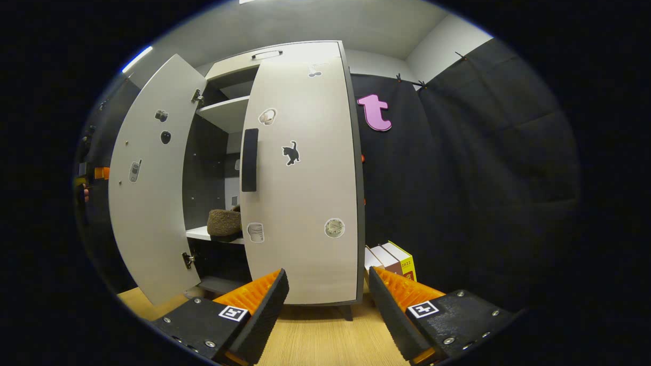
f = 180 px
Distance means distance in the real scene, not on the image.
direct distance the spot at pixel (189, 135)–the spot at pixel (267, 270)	52.4 cm.
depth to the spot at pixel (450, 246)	72.0 cm.
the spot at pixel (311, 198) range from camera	34.8 cm.
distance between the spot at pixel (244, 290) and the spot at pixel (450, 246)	105.5 cm.
